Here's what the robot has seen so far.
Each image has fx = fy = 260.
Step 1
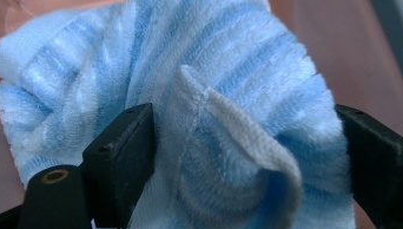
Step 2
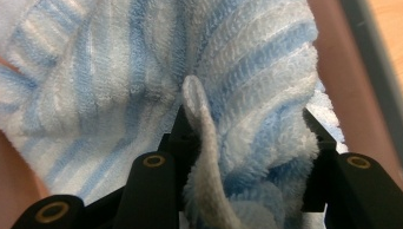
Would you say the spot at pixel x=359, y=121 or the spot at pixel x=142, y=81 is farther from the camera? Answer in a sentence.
The spot at pixel x=359, y=121 is further.
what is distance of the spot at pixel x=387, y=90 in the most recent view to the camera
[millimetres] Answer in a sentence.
It's roughly 204 millimetres from the lens.
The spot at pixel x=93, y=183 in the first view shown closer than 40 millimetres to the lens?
no
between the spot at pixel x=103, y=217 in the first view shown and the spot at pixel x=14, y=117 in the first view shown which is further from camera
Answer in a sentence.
It would be the spot at pixel x=14, y=117 in the first view shown.
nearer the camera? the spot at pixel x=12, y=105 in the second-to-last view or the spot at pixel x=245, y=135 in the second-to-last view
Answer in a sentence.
The spot at pixel x=245, y=135 in the second-to-last view is nearer.
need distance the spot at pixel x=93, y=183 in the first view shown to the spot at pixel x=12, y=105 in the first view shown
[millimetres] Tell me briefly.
~74 millimetres
